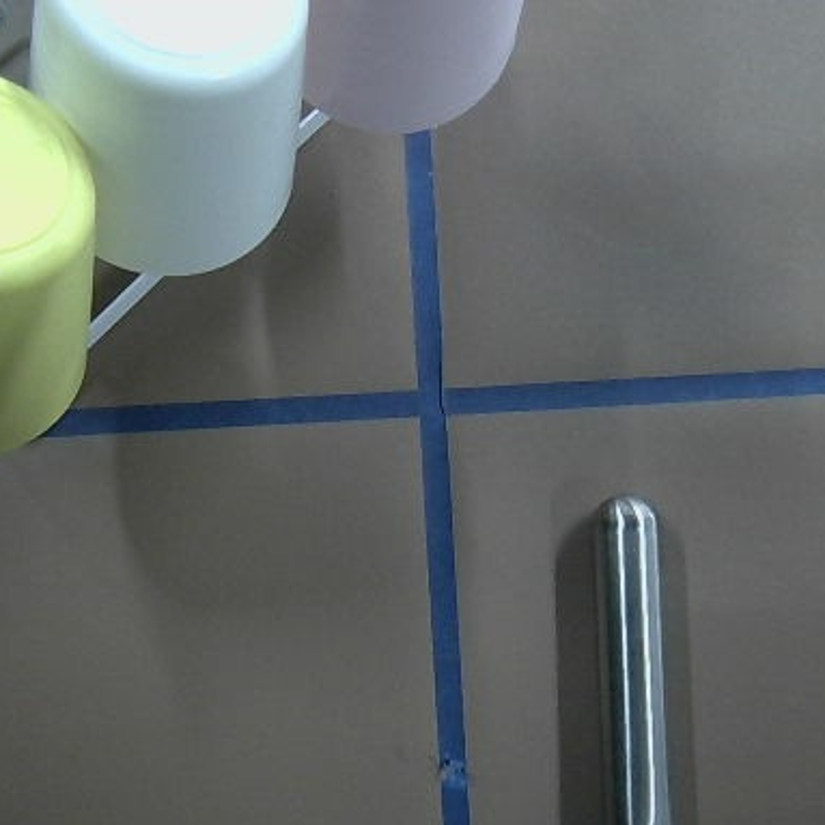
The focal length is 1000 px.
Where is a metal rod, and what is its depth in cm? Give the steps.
Position in the image: (630, 537)
Opposite edges: (611, 749), (667, 747)
Size in pixels = √((667 - 611)² + (749 - 747)²) = 56 px
Actual size ≈ 1.9 cm
Distance = focal length × actual size / size in pixels = 1000 × 1.9 / 56 = 33.9 cm
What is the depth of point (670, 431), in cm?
36.6
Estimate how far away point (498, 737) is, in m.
0.364
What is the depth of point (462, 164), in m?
0.366
